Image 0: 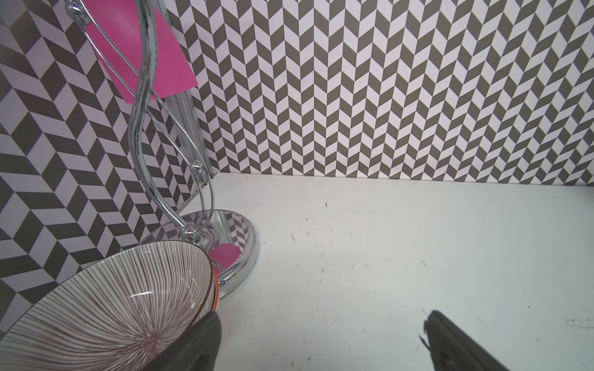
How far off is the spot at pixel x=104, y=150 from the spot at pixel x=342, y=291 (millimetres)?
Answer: 429 mm
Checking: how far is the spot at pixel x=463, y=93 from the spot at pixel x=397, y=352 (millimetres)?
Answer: 470 mm
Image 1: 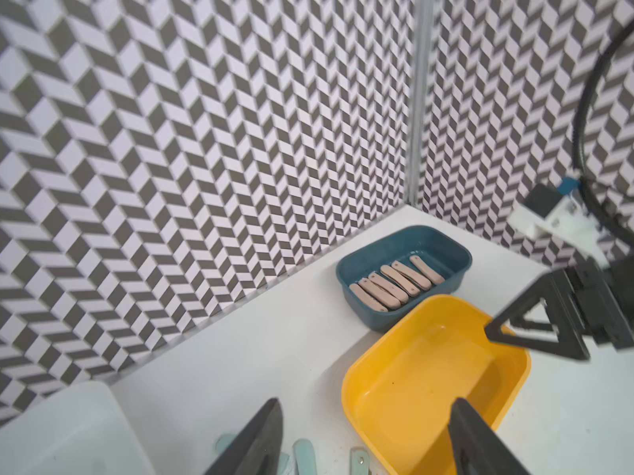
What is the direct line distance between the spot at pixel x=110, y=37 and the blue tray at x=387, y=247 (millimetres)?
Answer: 496 mm
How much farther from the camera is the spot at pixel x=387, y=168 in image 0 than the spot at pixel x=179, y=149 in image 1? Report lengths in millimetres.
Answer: 103 mm
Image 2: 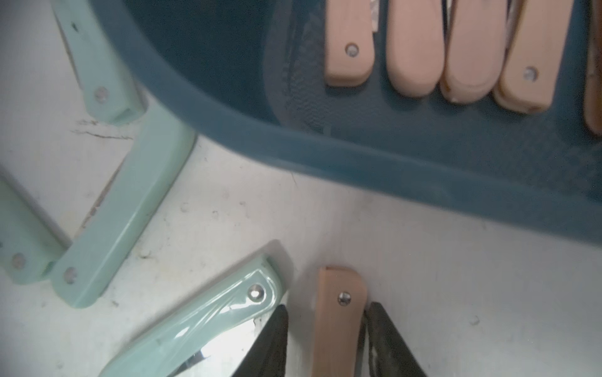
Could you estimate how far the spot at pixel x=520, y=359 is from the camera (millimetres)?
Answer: 91 mm
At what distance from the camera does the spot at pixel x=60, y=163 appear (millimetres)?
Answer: 107 mm
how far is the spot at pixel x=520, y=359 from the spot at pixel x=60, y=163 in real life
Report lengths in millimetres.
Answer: 233 mm
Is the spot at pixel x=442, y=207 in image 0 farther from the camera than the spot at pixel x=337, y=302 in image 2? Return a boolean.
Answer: true
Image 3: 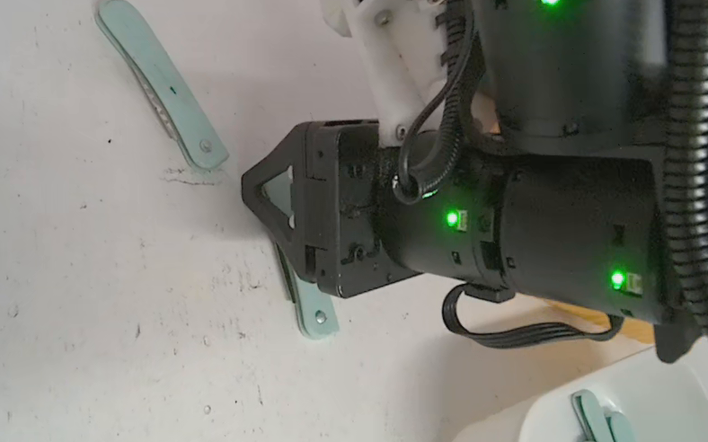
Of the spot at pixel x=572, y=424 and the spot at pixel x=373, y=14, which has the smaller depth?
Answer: the spot at pixel x=373, y=14
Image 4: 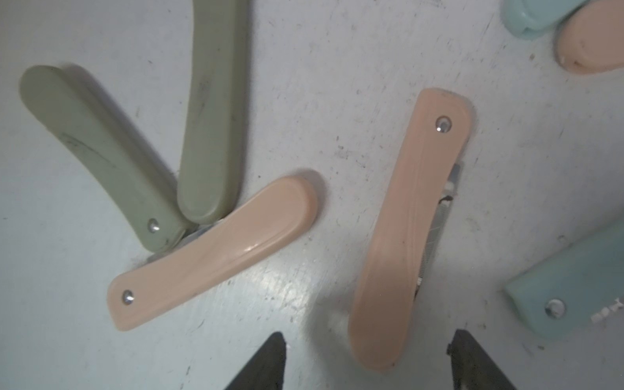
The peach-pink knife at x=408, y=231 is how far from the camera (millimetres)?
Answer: 94 mm
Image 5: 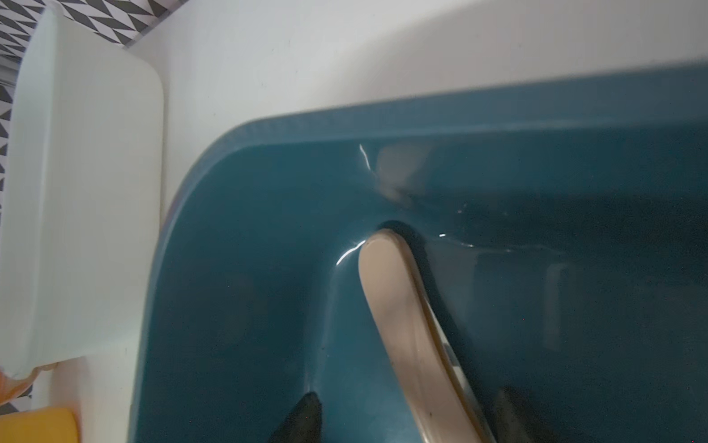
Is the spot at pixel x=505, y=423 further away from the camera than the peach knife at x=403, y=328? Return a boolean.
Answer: false
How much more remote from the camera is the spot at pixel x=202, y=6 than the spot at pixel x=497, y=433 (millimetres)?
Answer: 154 mm
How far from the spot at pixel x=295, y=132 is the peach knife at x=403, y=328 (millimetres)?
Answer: 67 mm
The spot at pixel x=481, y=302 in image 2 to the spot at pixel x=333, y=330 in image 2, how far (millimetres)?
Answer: 66 mm
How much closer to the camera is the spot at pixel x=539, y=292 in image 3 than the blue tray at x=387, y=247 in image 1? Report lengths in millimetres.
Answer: 341 mm
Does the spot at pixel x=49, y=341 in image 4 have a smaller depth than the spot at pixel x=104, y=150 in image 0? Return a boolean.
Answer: true
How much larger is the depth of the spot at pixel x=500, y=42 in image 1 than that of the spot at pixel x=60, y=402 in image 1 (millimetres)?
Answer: 134 mm
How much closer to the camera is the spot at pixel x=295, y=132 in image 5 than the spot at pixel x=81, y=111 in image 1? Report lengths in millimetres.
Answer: 295 mm
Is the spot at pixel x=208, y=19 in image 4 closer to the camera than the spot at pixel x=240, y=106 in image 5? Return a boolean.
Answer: true
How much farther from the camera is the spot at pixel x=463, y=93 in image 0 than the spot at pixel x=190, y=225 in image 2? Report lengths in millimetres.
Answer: 330 mm
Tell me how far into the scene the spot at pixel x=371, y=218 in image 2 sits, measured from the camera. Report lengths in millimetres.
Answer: 96 mm
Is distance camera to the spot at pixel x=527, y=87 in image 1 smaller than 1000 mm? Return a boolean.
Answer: true
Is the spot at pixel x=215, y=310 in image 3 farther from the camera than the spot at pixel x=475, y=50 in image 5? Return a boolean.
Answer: true
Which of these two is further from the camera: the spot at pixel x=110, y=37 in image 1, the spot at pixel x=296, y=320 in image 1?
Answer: the spot at pixel x=296, y=320 in image 1
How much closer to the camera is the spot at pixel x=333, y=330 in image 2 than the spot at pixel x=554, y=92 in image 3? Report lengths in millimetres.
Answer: 88 mm
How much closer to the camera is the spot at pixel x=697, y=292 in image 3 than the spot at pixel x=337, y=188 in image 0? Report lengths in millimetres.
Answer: 298 mm
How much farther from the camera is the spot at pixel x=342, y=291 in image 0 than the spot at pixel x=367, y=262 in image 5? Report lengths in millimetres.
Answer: 167 mm
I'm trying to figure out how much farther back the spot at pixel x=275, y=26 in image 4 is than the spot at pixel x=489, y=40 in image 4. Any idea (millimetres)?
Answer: 23 mm
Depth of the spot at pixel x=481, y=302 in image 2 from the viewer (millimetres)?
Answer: 92 mm
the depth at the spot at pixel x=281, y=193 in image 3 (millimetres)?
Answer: 305 mm
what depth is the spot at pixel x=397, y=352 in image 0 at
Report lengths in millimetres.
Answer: 226 mm
